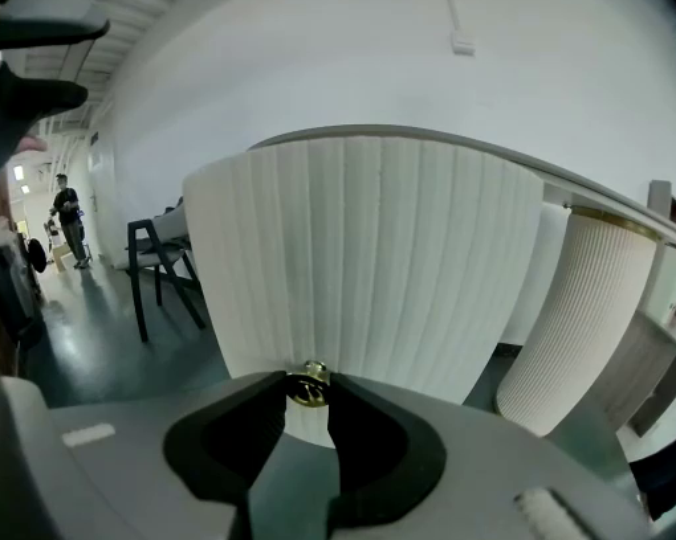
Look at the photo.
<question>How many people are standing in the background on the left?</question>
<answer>Just one</answer>
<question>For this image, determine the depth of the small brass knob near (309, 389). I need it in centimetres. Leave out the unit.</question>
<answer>9.6</answer>
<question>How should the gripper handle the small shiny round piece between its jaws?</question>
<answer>Grip it gently but firmly so it doesn't slip or get scratched.</answer>
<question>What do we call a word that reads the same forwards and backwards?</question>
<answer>A palindrome</answer>
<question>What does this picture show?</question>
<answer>A black gripper holds a small brass-coloured piece in front of a white, vertically ribbed surface, with a chair and a standing person in the room behind.</answer>
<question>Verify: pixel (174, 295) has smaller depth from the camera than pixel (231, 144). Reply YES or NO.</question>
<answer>NO</answer>
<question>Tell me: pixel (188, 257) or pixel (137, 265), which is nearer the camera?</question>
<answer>pixel (137, 265)</answer>
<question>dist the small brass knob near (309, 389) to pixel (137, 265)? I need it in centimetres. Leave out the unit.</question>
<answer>103.8</answer>
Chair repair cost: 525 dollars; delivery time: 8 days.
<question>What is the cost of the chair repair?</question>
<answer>The chair repair costs 525 dollars.</answer>
